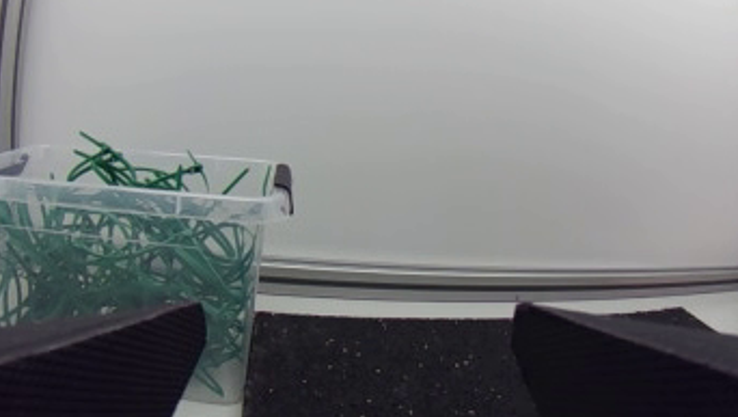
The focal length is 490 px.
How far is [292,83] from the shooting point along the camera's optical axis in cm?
58.8

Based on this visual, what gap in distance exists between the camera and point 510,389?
0.408 m

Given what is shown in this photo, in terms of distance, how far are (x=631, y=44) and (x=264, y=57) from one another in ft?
1.789

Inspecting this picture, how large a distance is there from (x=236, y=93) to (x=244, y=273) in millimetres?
319

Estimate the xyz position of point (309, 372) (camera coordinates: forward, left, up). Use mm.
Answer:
(409, 51, -144)

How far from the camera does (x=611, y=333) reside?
74 millimetres

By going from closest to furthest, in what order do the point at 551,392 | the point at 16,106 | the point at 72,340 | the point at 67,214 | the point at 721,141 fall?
the point at 72,340 < the point at 551,392 < the point at 67,214 < the point at 16,106 < the point at 721,141

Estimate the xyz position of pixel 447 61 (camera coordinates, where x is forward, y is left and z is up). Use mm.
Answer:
(612, -103, 190)

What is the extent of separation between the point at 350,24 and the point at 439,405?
448mm

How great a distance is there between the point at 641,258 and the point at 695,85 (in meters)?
0.313

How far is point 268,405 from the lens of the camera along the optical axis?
352 mm

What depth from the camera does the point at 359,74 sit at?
1.964 ft

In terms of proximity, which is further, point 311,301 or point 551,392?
point 311,301

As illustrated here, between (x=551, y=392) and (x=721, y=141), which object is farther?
(x=721, y=141)

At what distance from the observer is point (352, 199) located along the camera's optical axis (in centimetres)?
63.6

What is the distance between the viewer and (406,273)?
2.062ft

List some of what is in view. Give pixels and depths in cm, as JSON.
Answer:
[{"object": "bin", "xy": [119, 256], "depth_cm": 31.4}]

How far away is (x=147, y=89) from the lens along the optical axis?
0.559 metres
